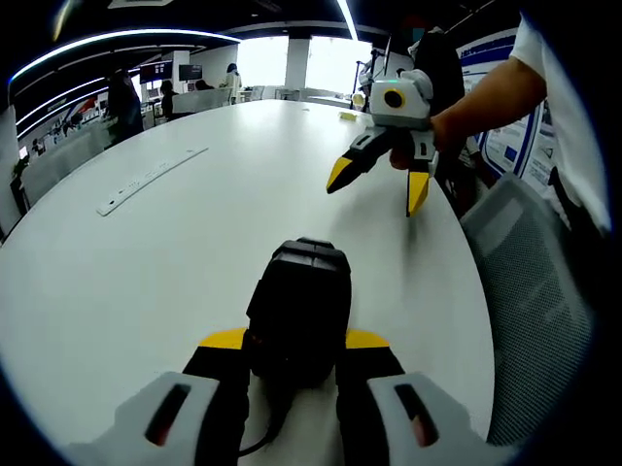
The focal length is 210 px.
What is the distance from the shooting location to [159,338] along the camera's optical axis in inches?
4.78

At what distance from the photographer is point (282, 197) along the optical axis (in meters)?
0.286

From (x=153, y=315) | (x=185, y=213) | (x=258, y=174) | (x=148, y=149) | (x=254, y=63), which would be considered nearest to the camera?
(x=153, y=315)

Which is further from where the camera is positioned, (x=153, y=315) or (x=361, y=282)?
(x=361, y=282)

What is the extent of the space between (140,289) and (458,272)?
1.204 feet

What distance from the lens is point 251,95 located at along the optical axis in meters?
4.342

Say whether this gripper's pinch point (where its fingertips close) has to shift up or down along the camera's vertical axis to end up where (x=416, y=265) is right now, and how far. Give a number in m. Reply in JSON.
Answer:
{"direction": "up", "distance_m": 0.024}

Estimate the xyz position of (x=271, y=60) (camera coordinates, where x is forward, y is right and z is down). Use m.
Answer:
(4.177, -0.886, -4.970)

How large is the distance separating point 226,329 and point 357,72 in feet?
11.199

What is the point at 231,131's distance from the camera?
22.20 inches

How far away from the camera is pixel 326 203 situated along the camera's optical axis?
0.938 ft

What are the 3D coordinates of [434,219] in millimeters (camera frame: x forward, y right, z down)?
(294, 222, -27)

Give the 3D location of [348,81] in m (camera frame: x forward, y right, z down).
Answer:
(4.000, 1.146, -3.911)

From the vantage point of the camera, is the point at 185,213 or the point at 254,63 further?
the point at 254,63

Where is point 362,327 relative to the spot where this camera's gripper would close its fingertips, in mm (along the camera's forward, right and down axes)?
(39, 46, 18)

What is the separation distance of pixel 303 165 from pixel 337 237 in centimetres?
20.6

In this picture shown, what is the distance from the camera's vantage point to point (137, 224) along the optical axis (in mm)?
214

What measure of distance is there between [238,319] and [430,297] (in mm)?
189

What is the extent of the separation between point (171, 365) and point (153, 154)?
1.733ft

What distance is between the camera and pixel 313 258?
0.300ft

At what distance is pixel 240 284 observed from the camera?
17.4 cm

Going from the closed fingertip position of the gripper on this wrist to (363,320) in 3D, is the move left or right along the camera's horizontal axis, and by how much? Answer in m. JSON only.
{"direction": "right", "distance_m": 0.049}

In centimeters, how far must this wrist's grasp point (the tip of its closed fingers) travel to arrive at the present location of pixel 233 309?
7.3

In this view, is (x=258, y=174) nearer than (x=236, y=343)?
No

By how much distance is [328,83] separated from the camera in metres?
4.193

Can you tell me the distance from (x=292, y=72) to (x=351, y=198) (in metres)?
5.967

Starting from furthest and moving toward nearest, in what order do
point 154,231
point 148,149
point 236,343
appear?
point 148,149, point 154,231, point 236,343
